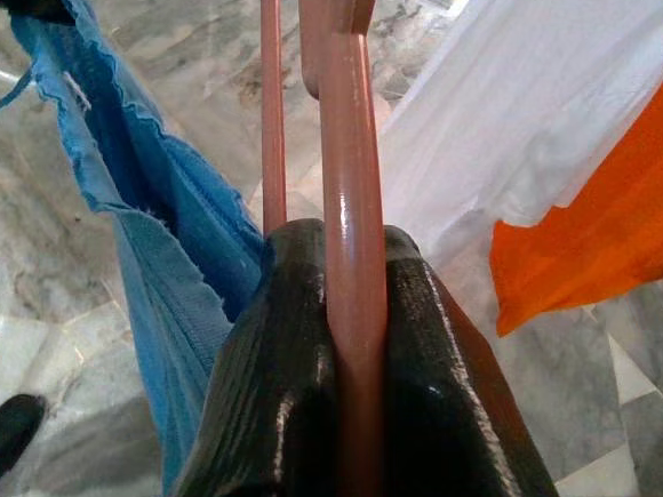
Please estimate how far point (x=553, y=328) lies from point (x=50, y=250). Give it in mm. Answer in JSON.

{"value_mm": 1025}

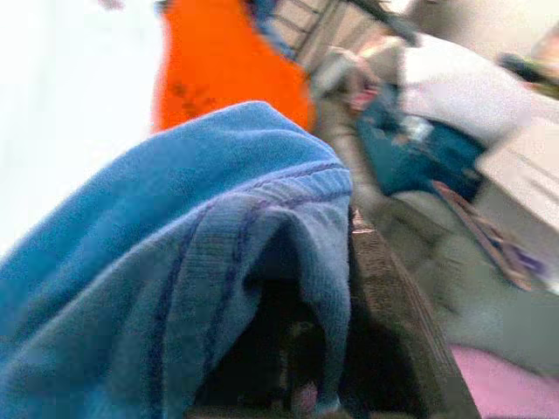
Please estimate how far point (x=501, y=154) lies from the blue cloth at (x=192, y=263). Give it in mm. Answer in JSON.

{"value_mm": 1009}

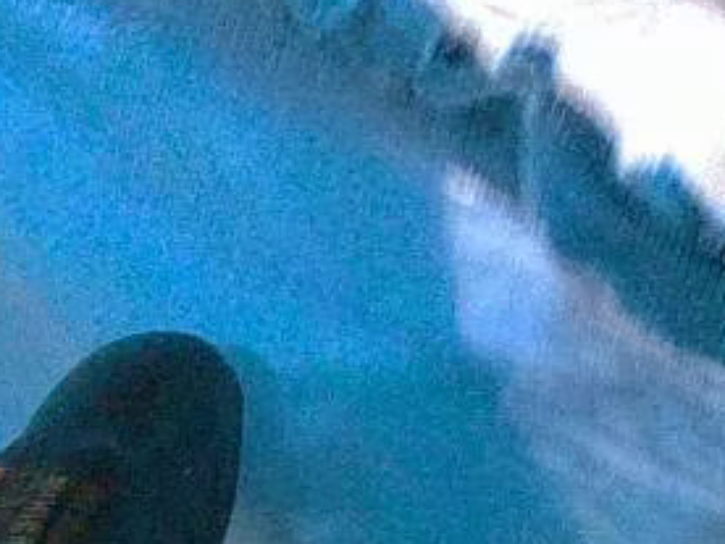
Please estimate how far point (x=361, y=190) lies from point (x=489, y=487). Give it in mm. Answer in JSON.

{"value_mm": 33}

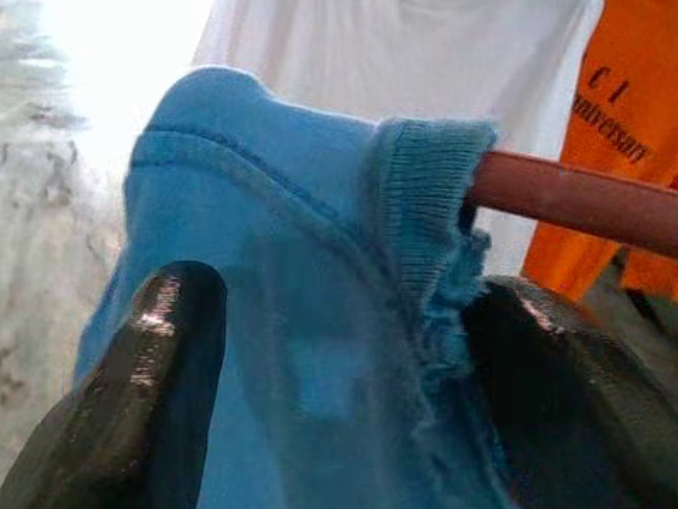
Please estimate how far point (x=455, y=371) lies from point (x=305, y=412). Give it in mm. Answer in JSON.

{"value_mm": 39}

